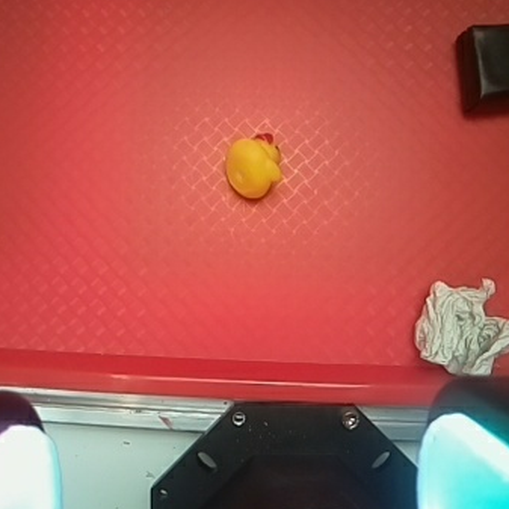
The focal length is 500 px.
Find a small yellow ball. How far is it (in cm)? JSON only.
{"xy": [254, 166], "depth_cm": 27.6}
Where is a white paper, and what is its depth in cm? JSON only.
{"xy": [467, 325], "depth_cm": 26.0}
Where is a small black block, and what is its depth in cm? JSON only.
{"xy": [502, 65], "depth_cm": 27.8}
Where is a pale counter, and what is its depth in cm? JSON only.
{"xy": [109, 456], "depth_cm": 28.8}
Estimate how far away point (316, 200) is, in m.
0.291
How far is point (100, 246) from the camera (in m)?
0.290
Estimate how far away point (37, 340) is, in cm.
28.5
